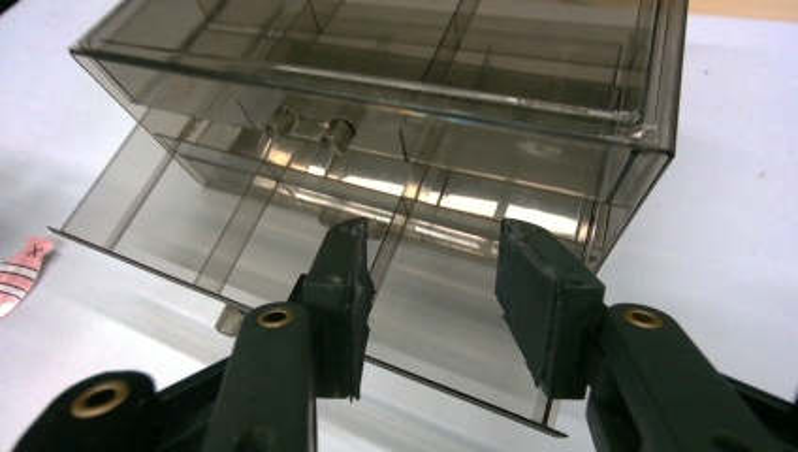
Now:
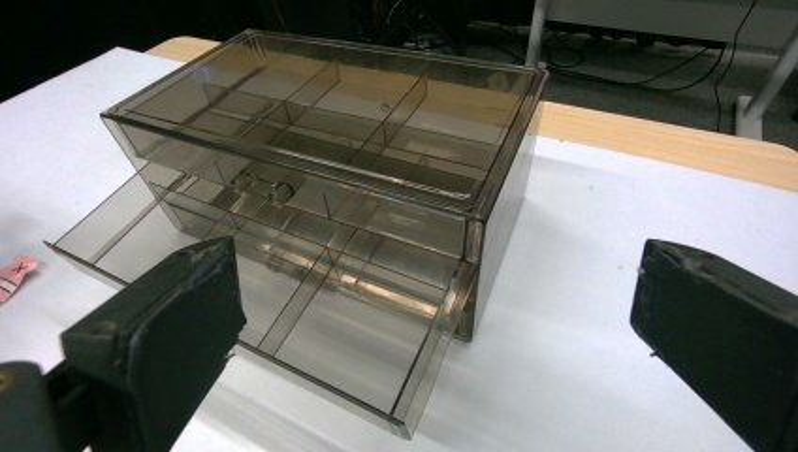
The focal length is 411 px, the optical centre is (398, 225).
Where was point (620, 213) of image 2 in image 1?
[751, 102]
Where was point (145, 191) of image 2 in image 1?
[154, 144]
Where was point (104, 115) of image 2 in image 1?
[75, 52]
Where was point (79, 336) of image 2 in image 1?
on the gripper
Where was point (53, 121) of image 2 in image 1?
[24, 65]
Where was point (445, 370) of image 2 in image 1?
hidden
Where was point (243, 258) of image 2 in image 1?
[285, 211]
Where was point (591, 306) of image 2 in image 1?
[731, 229]
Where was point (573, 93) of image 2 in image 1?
out of view
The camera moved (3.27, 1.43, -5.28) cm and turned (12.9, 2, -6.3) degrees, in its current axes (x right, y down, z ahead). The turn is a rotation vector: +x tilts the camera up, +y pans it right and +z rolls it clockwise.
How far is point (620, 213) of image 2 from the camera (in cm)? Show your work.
In image 1: (751, 102)
Lens distortion: small
With the camera's turn undone = (751, 102) rotated by (-12.9, -2, 6.3) degrees = (723, 236)
Shift in x = 723 - 620 = 103 px
Pixels from centre = 723 - 398 = 325 px
Depth = (focal length * move right - pixels from centre * move ahead) / shift = (411 * 3.27 - 325 * (-5.28)) / 103 = (1343.97 - (-1716)) / 103 = 3059.97 / 103 = 29.7 cm
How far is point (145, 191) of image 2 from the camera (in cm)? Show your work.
In image 1: (154, 144)
Lens distortion: small
With the camera's turn undone = (154, 144) rotated by (-12.9, -2, 6.3) degrees = (146, 210)
Shift in y = 210 - 191 = 19 px
Pixels from centre = 210 - 225 = -15 px
Depth = (focal length * move down - pixels from centre * move ahead) / shift = (411 * 1.43 - (-15) * (-5.28)) / 19 = (587.73 - 79.2) / 19 = 508.53 / 19 = 26.8 cm
